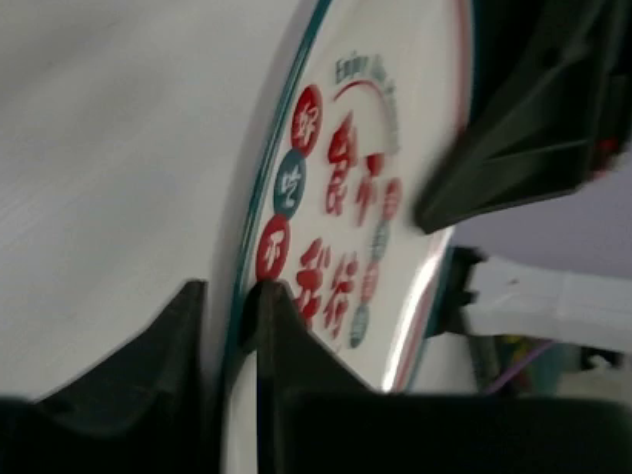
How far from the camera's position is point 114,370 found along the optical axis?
87 millimetres

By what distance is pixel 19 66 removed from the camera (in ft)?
1.142

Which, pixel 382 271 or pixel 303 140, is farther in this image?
pixel 382 271

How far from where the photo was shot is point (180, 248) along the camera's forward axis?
0.481m

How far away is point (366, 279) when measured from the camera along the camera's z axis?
0.228m

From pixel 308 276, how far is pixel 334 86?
0.055 metres

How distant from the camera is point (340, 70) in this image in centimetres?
16.7

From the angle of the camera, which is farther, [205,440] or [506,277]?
[506,277]

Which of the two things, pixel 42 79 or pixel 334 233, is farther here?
pixel 42 79

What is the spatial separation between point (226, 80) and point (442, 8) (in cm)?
33.2

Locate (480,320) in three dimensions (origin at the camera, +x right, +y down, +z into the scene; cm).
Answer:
(15.2, 7.8, 57.9)

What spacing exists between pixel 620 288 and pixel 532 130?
0.340 metres

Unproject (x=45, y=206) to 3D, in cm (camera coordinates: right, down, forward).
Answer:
(-17.4, -1.9, 37.1)

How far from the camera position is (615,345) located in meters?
0.534

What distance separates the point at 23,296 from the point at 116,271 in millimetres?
75

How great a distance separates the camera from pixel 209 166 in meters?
0.504

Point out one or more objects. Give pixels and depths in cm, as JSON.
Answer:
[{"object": "plate", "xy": [372, 82], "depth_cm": 18.8}]

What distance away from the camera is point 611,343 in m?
0.536
